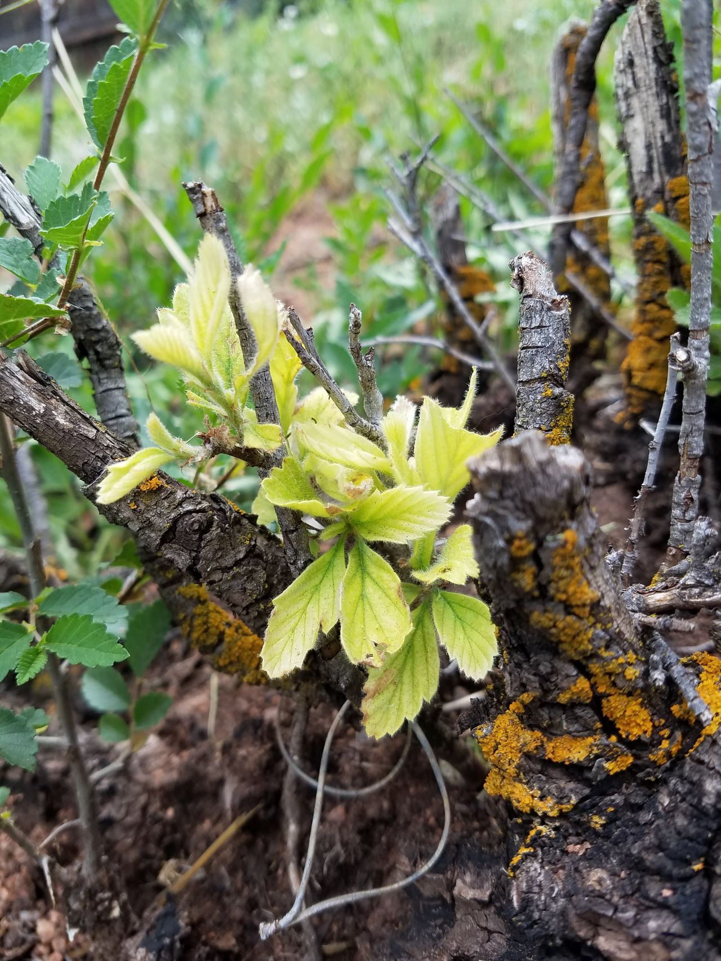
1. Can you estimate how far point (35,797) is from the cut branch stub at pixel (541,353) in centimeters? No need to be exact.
27
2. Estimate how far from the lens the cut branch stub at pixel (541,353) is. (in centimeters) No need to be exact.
27
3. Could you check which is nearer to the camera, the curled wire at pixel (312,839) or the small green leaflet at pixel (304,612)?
small green leaflet
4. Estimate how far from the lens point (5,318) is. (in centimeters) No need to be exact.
24
